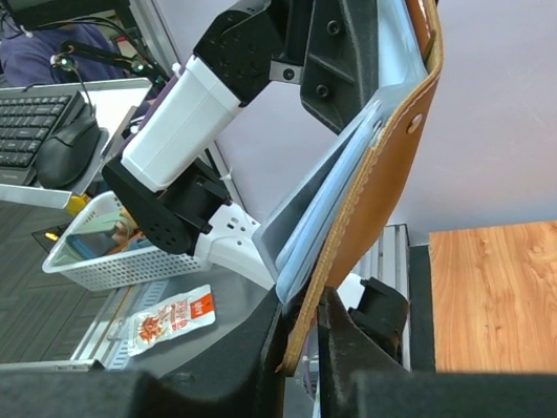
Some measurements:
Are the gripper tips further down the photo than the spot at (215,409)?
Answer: No.
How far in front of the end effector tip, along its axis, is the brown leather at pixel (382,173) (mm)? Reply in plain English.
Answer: Measured along the approach axis, the fingertips are short of the brown leather at pixel (382,173) by 11 mm.
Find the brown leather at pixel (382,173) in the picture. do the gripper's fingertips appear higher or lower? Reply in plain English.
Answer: In the picture, the gripper's fingertips appear lower than the brown leather at pixel (382,173).
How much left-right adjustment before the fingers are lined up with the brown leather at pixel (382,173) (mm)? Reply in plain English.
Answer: Lining my fingers up with the brown leather at pixel (382,173) takes a sideways move of 22 mm right.
